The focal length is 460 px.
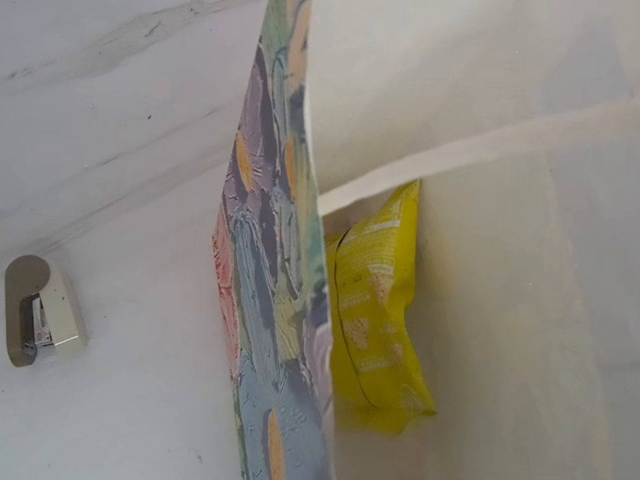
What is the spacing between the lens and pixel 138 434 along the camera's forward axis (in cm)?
30.9

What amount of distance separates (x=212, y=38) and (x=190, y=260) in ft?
0.656

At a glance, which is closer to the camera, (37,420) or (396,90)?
(396,90)

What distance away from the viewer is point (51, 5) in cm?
41.1

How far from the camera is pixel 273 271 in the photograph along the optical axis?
117 millimetres

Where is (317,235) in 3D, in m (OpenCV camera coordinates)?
(0.000, -0.001, 0.088)

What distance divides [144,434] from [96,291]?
0.101m

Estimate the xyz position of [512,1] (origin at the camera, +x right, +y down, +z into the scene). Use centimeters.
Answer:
(6.5, -7.5, 15.3)

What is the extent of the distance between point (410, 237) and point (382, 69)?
0.368ft

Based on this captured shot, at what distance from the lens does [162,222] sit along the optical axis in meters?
0.360

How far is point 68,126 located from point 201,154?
10.4 centimetres

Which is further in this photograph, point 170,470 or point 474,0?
point 170,470

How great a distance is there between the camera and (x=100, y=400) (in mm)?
313

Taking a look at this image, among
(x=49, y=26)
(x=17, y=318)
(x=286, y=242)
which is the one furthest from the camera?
(x=49, y=26)

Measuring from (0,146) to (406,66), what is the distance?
334mm

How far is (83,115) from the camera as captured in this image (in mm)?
380

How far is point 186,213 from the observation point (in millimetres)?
366

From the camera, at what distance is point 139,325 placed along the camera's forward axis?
1.091 feet

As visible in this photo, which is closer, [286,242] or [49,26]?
[286,242]

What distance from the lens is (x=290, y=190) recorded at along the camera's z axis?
9.9cm

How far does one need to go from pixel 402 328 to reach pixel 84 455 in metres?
0.223

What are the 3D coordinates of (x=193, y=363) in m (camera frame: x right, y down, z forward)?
(-0.090, 0.083, 0.329)

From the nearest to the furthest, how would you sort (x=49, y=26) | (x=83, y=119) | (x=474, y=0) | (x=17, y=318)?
(x=474, y=0)
(x=17, y=318)
(x=83, y=119)
(x=49, y=26)
